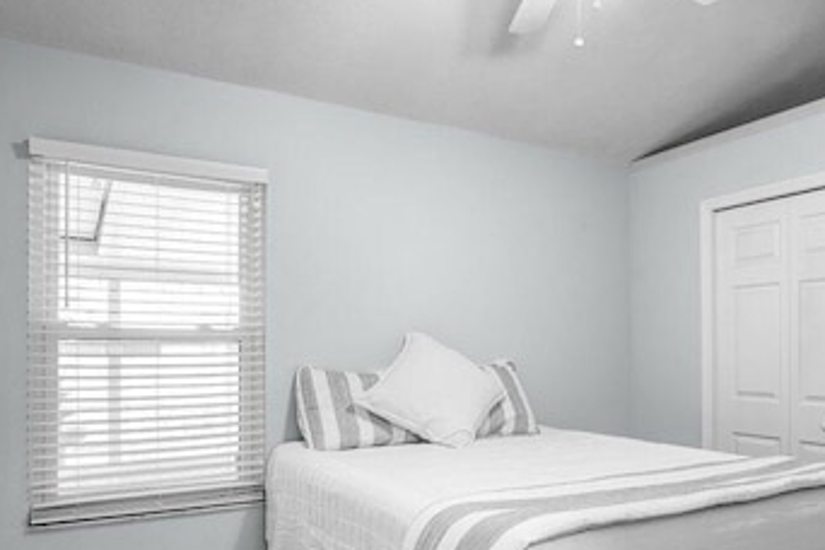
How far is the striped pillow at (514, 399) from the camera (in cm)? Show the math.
Edge pixels: (508, 360), (508, 436)
Actual size ≈ 36.0 cm
Apparent size = 436 - 360 = 76 px
Focal length ≈ 710 px
Distance = focal length · actual size / apparent size = 710 · 36.0 / 76 = 336.3 cm
